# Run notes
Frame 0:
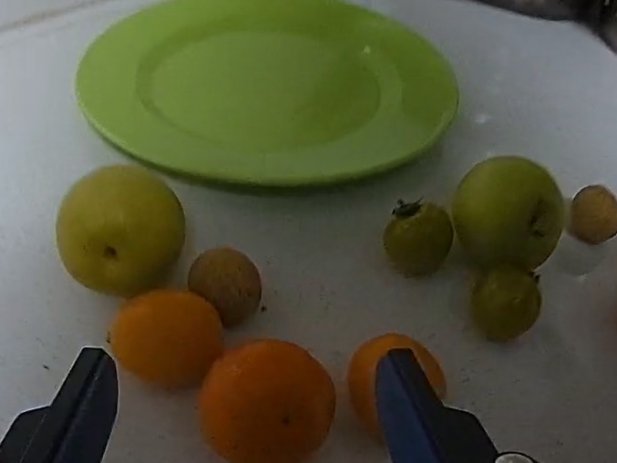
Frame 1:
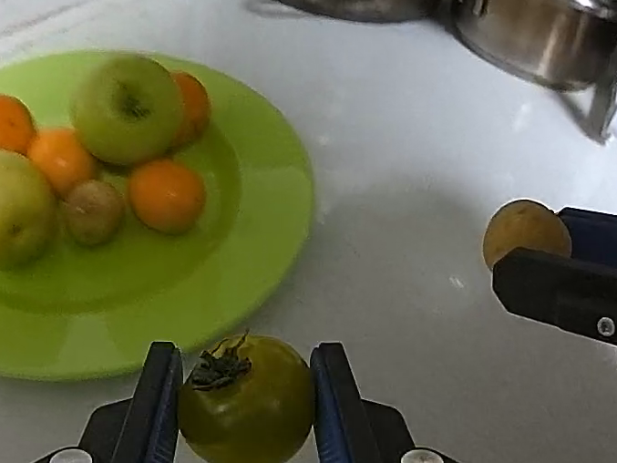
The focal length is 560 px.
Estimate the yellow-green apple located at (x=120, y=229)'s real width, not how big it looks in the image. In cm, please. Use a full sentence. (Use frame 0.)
The yellow-green apple located at (x=120, y=229) is approximately 4.8 centimetres in width.
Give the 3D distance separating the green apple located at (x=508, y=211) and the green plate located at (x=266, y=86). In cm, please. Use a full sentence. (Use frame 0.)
The Euclidean distance from the green apple located at (x=508, y=211) to the green plate located at (x=266, y=86) measures 16.9 centimetres.
